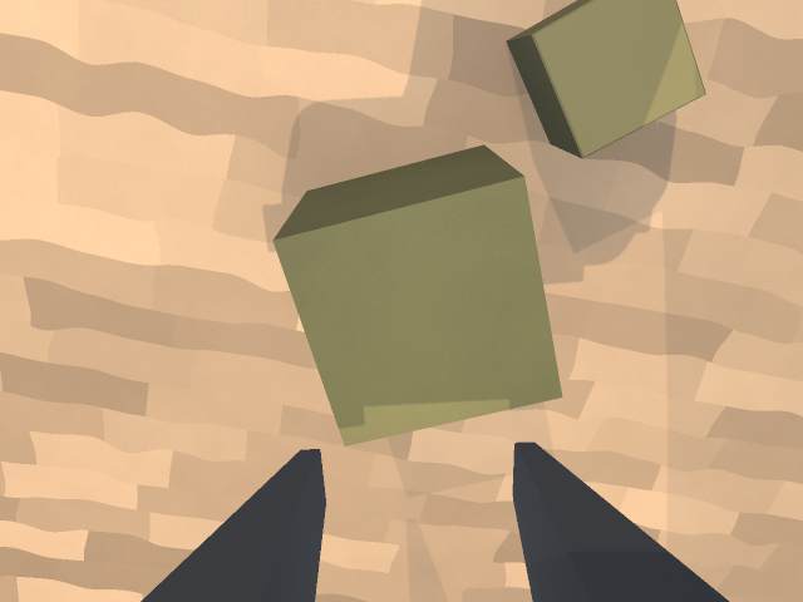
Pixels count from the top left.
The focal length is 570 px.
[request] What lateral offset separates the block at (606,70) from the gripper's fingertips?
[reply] Right 5.1 cm.
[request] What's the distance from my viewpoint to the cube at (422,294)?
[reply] 14.7 cm.
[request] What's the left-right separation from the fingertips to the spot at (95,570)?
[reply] Left 14.4 cm.
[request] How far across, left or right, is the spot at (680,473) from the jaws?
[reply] Right 11.6 cm.
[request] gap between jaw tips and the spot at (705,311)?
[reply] 14.3 cm.
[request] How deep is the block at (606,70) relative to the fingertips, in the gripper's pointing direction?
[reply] 5.1 cm.
